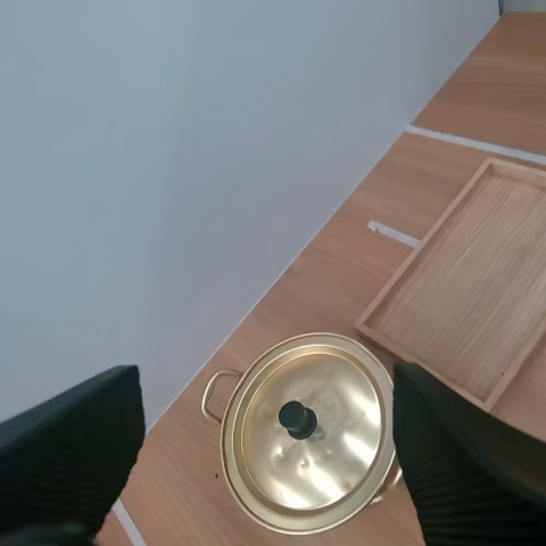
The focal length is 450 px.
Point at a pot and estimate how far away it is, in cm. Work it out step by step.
Location: (308, 437)
Opposite edges: (271, 348), (348, 518)
Span in pixels = √((348 − 271)² + (518 − 348)²) = 187 px
Actual span ≈ 14.7 cm
Depth = focal length × actual span / span in pixels = 450 × 14.7 / 187 = 35.4 cm
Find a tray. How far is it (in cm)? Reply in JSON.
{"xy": [499, 274], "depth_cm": 42.3}
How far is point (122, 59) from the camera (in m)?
0.320
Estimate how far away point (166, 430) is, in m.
0.477
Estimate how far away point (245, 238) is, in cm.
49.6
